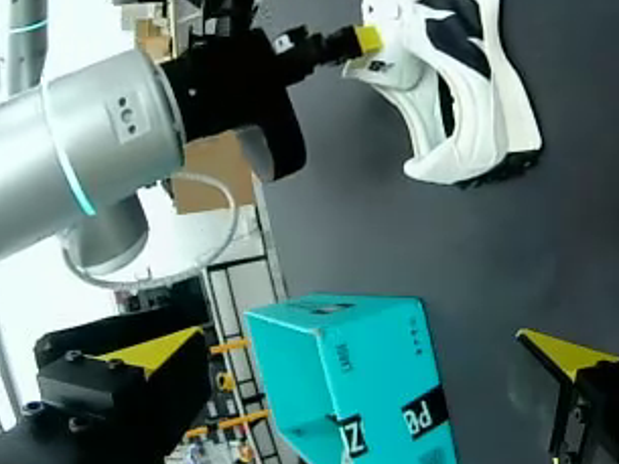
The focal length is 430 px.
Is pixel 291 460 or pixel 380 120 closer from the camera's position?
pixel 380 120

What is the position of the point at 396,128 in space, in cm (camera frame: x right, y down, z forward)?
(11.3, -13.4, 53.7)

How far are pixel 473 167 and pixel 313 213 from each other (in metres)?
0.53

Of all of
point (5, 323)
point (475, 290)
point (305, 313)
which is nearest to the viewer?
point (475, 290)

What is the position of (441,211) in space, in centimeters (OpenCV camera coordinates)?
(15.5, -2.2, 48.8)

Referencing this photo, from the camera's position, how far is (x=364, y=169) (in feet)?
2.08

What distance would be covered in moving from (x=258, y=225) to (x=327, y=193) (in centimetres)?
268.4

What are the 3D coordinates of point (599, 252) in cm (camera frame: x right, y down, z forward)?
(24.1, 2.4, 30.1)

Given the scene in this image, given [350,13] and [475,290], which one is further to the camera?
[350,13]

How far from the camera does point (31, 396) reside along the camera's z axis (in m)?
2.66

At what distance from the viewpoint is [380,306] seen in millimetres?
561

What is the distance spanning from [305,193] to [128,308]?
225.8 cm

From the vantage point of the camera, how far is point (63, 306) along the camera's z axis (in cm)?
284.3

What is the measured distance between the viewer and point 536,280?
0.37 metres

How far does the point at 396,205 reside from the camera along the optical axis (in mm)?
572

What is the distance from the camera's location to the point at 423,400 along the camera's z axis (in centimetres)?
53.6

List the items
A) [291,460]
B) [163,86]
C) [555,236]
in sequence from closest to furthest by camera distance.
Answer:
[163,86], [555,236], [291,460]

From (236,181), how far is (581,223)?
2.44 metres

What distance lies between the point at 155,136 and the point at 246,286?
129.71 inches

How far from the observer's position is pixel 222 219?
3378 mm

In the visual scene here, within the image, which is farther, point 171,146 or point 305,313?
point 305,313

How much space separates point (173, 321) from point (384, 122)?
6.898 ft

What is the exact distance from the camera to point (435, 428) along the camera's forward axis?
537 mm
